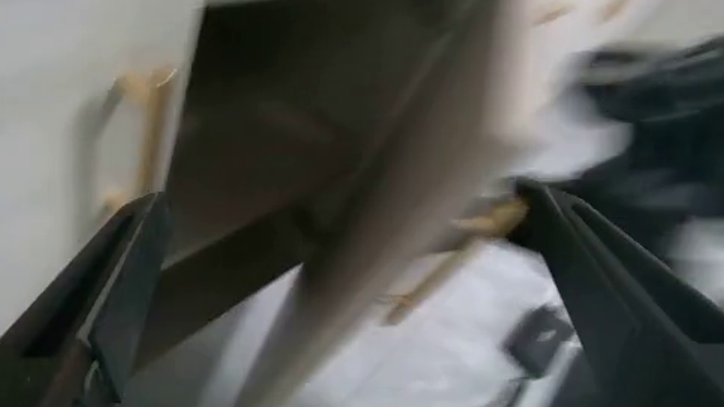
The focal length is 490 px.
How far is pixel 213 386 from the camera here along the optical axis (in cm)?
80.0

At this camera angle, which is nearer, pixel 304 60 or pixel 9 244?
pixel 9 244

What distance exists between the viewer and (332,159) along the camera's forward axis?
67.4 centimetres

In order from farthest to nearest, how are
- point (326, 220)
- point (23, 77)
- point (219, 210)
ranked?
point (326, 220), point (219, 210), point (23, 77)

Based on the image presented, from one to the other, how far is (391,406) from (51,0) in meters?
0.911

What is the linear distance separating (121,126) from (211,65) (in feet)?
1.522

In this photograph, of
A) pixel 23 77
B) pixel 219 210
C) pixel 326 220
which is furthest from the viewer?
pixel 326 220

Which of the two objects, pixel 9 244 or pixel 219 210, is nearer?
pixel 9 244

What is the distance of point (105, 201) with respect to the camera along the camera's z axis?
0.942ft

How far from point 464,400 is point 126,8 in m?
1.016

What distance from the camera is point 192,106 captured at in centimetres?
61.5

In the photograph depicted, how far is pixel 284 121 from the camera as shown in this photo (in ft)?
2.200

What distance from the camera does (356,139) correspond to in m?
0.686

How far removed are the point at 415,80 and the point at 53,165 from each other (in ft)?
1.457

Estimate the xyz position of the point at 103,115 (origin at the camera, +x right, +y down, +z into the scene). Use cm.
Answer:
(-12.9, -4.4, 23.5)

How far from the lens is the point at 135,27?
0.211m

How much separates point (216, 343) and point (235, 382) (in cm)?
7.7

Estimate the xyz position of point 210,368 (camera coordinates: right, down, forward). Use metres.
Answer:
(-0.263, 0.286, 0.814)

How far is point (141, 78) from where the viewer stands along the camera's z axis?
0.237 metres

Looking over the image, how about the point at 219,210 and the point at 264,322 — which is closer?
the point at 219,210

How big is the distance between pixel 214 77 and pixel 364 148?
0.754ft

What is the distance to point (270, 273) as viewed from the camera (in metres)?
0.828

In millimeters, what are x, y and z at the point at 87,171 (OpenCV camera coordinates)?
(-150, -18, 255)
